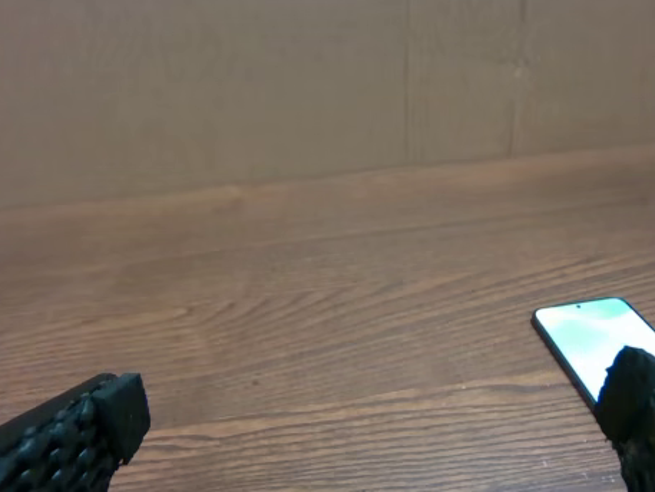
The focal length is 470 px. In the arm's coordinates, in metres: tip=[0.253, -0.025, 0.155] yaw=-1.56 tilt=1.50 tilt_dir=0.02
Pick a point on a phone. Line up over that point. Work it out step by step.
Phone: at (588, 329)
Spot straight below the gripper: below the image
Error right in the image ~ 0.161 m
Error up in the image ~ 0.191 m
Image right, in the arm's axes = (cos(yaw), sin(yaw)) = (cos(-1.56), sin(-1.56)) = (0.011, -1.000)
Image up, in the arm's axes = (-sin(yaw), cos(yaw)) = (1.000, 0.011)
Move = error right * image right + error up * image up = 0.161 * (0.011, -1.000) + 0.191 * (1.000, 0.011) = (0.193, -0.159) m
New position = tip + move = (0.253, -0.025) + (0.193, -0.159) = (0.446, -0.184) m
Length of the move = sqrt(0.193**2 + (-0.159)**2) = 0.250 m
Lined up already (within 0.02 m)? 0.250 >= 0.02, so no
